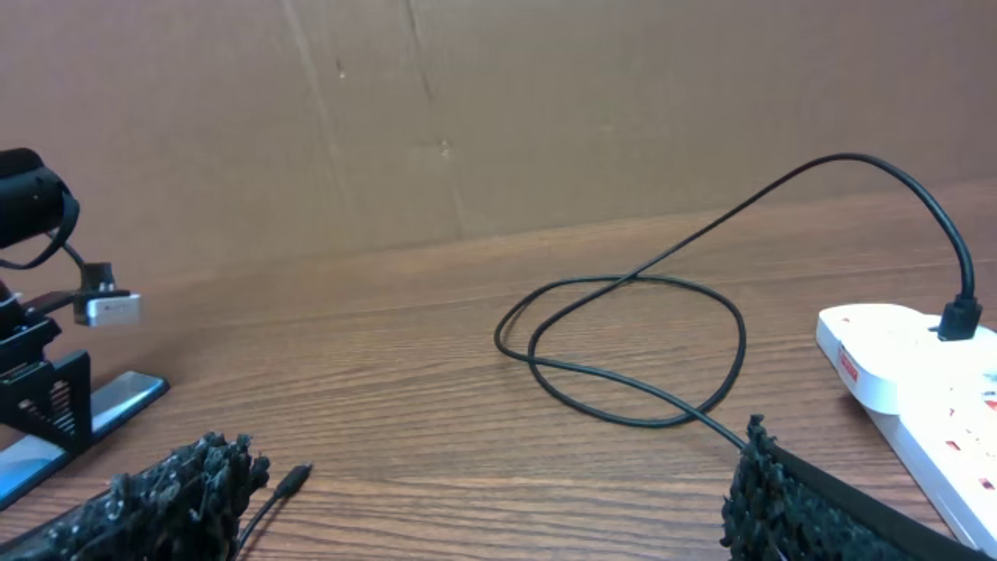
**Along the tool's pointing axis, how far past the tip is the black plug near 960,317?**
165 mm.

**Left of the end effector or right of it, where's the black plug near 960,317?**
Should be right.

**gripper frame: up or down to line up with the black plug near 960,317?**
Go down.

